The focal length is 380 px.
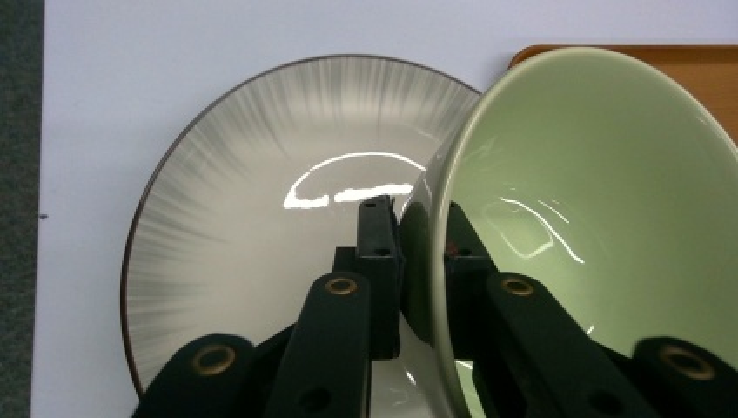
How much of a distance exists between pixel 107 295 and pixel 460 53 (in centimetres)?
20.8

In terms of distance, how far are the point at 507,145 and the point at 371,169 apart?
0.061 m

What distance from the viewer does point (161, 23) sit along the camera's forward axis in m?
0.176

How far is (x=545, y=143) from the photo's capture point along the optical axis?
13.6 centimetres

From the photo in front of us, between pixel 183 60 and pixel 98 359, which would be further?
pixel 183 60

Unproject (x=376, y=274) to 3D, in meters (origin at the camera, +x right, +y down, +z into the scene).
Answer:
(0.002, 0.014, 0.079)

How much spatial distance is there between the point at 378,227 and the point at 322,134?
0.294 ft

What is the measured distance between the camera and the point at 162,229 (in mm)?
128

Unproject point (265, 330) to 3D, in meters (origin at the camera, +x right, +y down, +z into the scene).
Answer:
(-0.040, 0.047, 0.146)

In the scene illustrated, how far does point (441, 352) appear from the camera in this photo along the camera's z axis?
0.227 feet

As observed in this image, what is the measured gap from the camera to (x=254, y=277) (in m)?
0.149

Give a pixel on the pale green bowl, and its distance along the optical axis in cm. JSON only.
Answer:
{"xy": [590, 192], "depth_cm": 14.2}

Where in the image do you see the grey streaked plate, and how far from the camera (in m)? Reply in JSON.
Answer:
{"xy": [235, 201], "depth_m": 0.151}

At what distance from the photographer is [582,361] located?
52 millimetres

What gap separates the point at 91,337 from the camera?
13.7 centimetres

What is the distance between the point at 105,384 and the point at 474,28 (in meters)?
0.248

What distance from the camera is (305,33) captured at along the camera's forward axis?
193 mm

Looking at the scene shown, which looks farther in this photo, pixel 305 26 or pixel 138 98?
pixel 305 26

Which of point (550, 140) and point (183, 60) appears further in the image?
point (183, 60)
